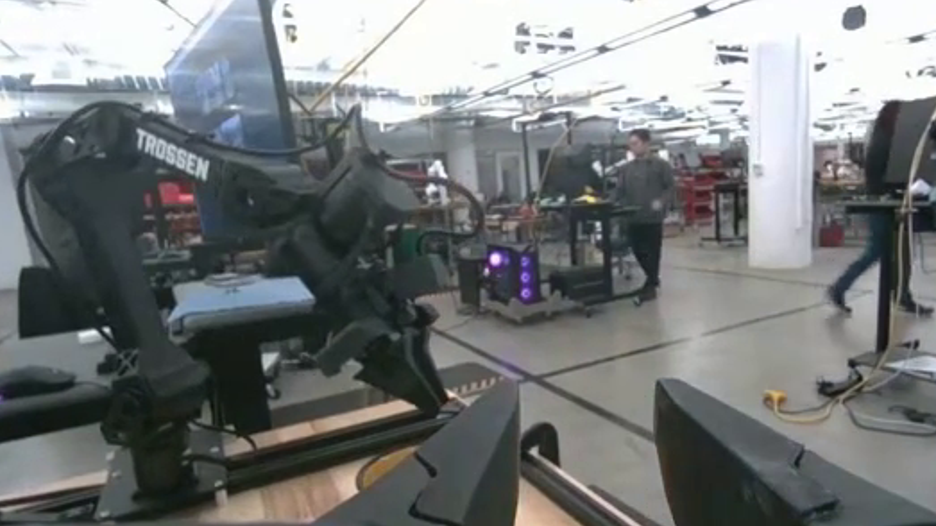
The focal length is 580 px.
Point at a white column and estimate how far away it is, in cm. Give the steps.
Position in the image: (777, 58)
Opposite edges: (781, 38), (781, 267)
Apparent size = 267 - 38 = 229 px
Real size ≈ 222.8 cm
Depth = focal length * real size / apparent size = 580 * 222.8 / 229 = 564.3 cm
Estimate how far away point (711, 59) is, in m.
6.358
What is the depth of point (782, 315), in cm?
483.8
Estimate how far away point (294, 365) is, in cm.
379.9
